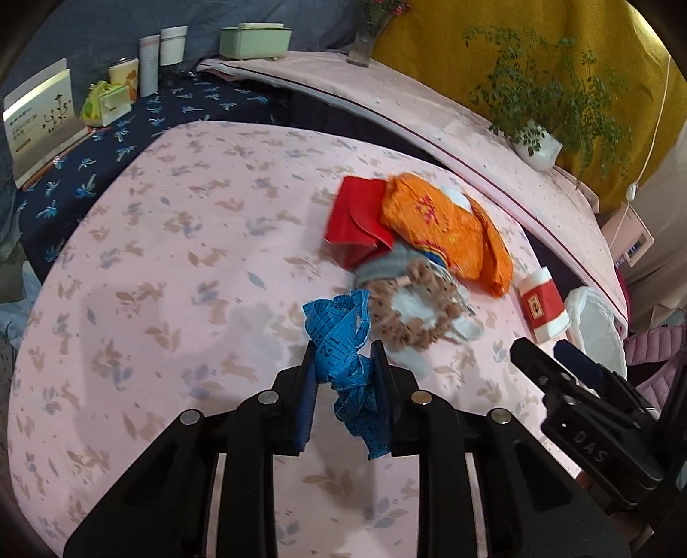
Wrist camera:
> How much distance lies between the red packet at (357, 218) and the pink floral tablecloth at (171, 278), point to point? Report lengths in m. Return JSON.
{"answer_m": 0.171}
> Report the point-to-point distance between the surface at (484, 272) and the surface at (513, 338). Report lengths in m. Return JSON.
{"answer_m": 0.090}
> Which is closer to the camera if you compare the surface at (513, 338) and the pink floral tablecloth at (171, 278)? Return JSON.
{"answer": "pink floral tablecloth at (171, 278)"}
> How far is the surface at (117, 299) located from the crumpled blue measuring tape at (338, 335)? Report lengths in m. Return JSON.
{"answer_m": 0.204}
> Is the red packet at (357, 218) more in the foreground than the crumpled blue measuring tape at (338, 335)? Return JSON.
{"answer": false}
